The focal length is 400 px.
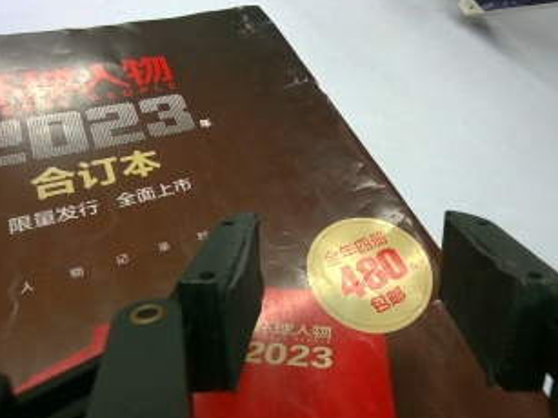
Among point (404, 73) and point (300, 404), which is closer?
point (300, 404)

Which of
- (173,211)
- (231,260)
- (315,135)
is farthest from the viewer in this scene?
(315,135)

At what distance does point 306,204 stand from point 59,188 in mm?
85

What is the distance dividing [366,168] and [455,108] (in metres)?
0.080

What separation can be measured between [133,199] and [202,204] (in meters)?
0.023

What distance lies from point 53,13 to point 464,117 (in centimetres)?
21.0

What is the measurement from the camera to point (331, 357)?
117 millimetres

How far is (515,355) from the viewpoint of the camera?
6.9cm

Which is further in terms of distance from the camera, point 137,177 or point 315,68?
point 315,68

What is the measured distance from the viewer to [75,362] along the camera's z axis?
0.364 ft

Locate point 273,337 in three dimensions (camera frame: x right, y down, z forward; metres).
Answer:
(-0.001, 0.039, 0.120)

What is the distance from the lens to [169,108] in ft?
0.561

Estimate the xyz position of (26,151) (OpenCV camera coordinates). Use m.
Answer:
(-0.089, -0.020, 0.150)

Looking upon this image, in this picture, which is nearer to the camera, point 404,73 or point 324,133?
point 324,133

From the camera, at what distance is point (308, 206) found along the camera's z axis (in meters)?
0.148

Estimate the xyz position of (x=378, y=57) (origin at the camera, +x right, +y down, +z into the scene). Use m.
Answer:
(0.057, -0.086, 0.220)

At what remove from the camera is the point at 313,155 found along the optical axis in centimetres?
16.2

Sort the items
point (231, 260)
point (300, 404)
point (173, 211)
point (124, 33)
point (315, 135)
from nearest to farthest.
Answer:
point (231, 260), point (300, 404), point (173, 211), point (315, 135), point (124, 33)

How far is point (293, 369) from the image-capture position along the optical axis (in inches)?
4.51

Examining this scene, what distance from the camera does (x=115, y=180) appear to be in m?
0.147

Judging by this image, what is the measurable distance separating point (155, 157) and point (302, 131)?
2.35 inches

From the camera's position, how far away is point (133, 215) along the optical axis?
5.49 inches

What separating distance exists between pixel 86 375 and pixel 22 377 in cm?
5.6
